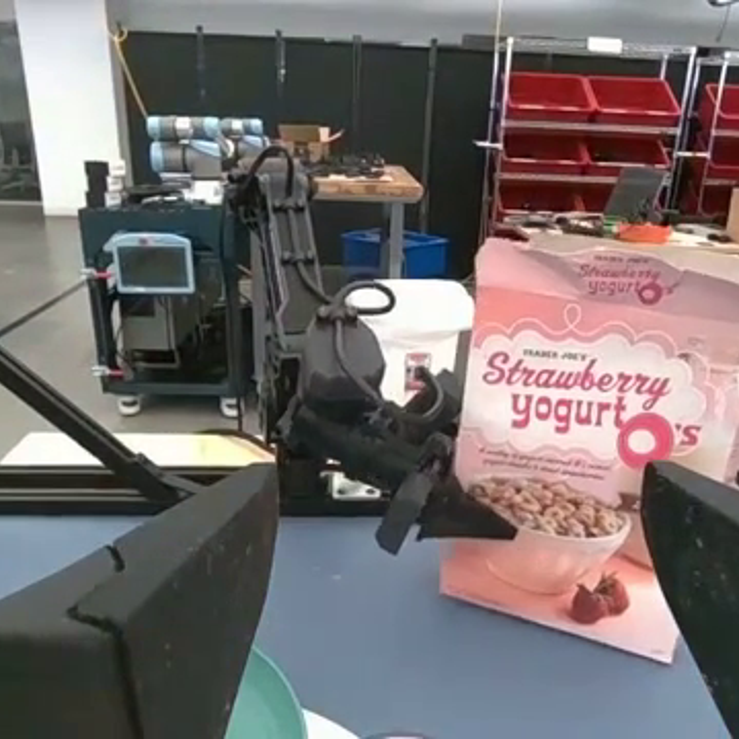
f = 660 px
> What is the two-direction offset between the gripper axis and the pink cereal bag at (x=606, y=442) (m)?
0.142 m right; 0.162 m down
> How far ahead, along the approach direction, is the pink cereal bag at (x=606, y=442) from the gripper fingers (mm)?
335 mm
